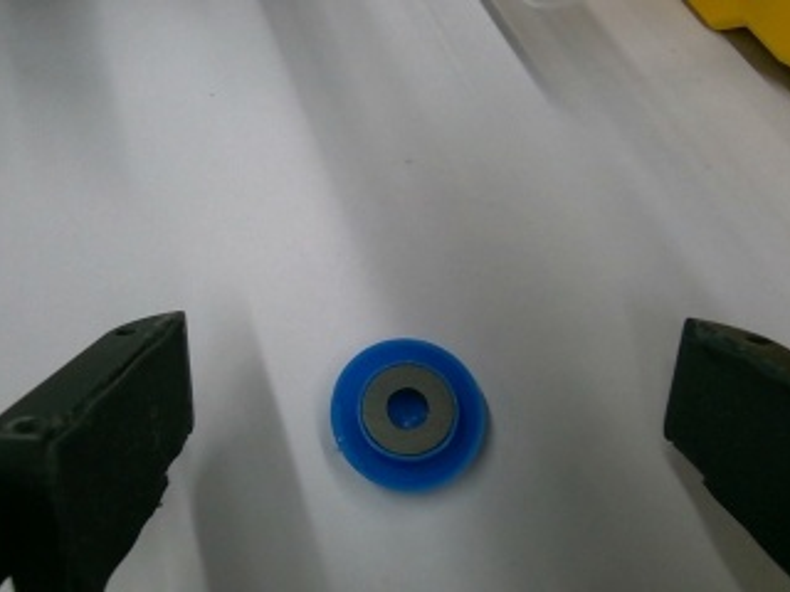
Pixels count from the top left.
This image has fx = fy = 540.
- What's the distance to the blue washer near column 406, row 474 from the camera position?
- I'd estimate 98 millimetres.
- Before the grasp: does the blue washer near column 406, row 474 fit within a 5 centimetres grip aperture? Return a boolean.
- true
